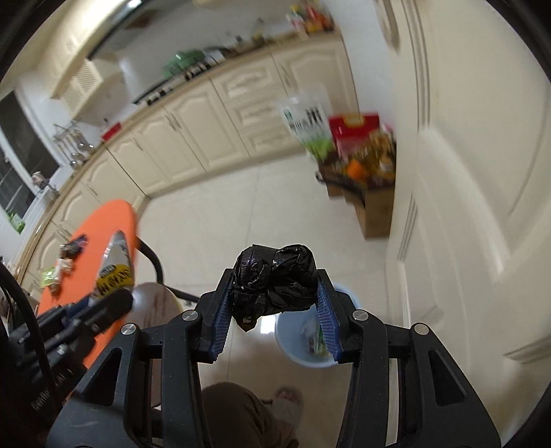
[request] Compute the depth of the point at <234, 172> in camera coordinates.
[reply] About 165 cm.
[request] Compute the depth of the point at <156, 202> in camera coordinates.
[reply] About 188 cm.
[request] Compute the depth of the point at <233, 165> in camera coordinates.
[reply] About 159 cm.
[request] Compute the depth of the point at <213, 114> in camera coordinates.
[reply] About 126 cm.
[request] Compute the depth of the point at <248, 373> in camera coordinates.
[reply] About 71 cm.
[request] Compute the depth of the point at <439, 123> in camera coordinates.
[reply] About 19 cm.
